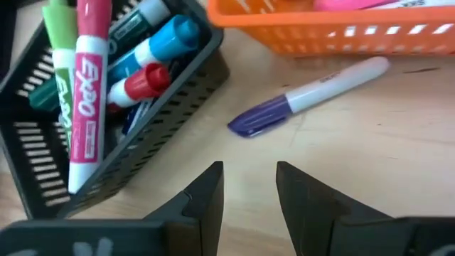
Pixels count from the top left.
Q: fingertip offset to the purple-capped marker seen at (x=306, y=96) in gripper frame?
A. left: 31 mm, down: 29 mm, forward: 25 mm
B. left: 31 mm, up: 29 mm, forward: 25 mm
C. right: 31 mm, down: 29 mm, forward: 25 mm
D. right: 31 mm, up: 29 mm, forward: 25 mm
D. right: 31 mm, up: 29 mm, forward: 25 mm

